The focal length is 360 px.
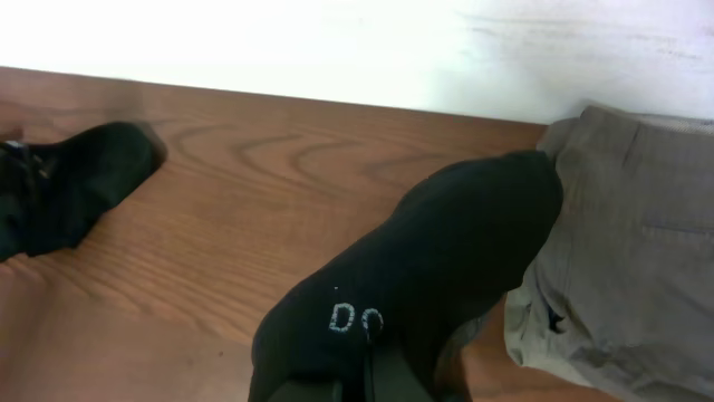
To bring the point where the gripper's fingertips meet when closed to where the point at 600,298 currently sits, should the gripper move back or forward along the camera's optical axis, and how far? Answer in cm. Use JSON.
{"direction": "forward", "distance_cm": 24.2}

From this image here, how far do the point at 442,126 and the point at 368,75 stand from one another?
121mm

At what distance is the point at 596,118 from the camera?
1.205 ft

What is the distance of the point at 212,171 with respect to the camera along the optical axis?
0.529 m

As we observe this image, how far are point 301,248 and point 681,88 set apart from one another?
44.6 centimetres

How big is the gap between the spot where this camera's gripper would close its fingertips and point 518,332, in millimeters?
326

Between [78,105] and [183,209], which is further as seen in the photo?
[78,105]

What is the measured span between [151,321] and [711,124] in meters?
0.683

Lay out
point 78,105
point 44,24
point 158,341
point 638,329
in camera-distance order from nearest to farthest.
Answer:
point 638,329 < point 158,341 < point 44,24 < point 78,105

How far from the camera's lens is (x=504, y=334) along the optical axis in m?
0.366

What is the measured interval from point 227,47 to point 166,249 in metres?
0.286

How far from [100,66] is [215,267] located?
438 millimetres

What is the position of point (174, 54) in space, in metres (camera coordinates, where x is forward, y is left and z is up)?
(0.534, 0.266, 0.215)

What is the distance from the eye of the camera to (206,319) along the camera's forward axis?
1.448 feet

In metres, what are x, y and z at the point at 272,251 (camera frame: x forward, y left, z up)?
(0.463, 0.103, -0.067)

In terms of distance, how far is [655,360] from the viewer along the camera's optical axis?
316 millimetres

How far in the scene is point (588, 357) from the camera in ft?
1.018

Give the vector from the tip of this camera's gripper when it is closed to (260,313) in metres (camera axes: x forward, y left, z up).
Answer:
(0.339, 0.111, -0.102)

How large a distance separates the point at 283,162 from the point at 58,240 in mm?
330

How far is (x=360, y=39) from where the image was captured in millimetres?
416

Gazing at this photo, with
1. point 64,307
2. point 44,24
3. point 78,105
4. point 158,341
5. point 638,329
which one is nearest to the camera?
point 638,329

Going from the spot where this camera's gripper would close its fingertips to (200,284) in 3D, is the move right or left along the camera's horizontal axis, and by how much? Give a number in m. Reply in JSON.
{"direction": "left", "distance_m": 0.196}

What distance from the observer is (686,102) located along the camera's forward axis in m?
0.379

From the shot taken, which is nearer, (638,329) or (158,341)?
(638,329)

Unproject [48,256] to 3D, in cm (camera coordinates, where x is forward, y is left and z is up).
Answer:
(51.7, 44.0, -8.2)

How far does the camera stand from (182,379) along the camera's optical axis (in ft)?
1.370

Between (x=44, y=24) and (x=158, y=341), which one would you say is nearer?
(x=158, y=341)
